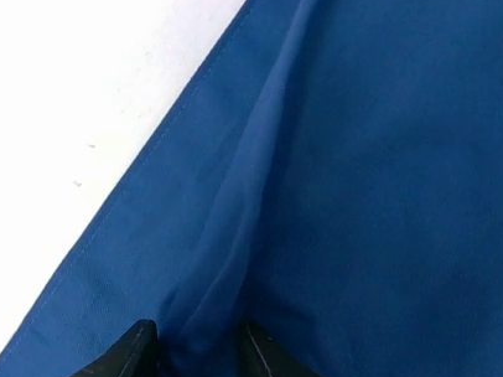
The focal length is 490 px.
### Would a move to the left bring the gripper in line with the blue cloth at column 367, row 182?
no

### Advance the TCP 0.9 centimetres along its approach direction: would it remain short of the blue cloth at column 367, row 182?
yes

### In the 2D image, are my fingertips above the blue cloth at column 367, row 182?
no

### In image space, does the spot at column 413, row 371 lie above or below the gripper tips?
below

